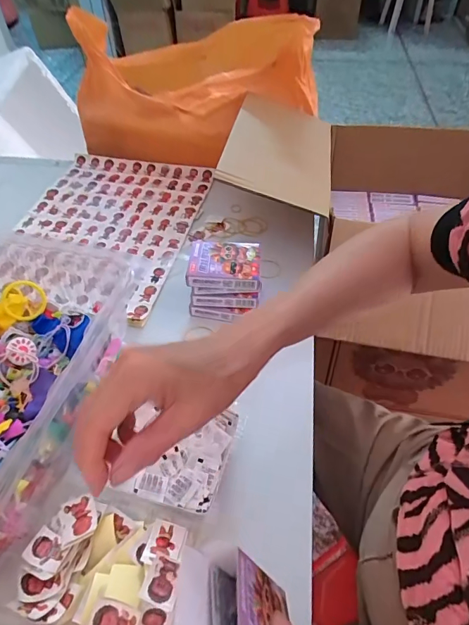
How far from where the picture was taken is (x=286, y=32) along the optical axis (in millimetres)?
880

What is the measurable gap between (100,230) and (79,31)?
34.8 centimetres

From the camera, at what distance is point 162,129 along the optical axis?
78.3 cm

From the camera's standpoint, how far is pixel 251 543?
1.776ft

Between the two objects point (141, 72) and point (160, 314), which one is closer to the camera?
point (160, 314)

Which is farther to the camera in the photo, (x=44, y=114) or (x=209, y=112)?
(x=44, y=114)

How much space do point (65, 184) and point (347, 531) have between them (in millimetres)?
785

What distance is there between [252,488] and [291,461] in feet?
0.216

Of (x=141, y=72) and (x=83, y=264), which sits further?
(x=141, y=72)

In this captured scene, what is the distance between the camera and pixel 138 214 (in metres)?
0.762

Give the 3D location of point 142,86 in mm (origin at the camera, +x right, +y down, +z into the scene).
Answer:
(-209, -513, 933)

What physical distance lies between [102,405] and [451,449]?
0.323m

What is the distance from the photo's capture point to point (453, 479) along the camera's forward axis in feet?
1.105

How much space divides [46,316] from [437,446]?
1.590 feet

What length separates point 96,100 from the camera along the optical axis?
2.624ft

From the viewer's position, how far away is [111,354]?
1.642ft

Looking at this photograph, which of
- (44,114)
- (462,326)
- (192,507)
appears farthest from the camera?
(44,114)

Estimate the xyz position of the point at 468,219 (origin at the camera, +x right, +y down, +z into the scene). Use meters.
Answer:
(0.171, -0.068, 0.300)

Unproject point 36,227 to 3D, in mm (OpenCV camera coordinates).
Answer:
(-351, -151, 730)

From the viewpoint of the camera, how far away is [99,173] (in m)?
0.857

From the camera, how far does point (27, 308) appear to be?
526mm

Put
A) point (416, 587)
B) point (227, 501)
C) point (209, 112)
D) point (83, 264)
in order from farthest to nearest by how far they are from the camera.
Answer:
point (209, 112) → point (83, 264) → point (227, 501) → point (416, 587)

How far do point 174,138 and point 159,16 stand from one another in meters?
1.877
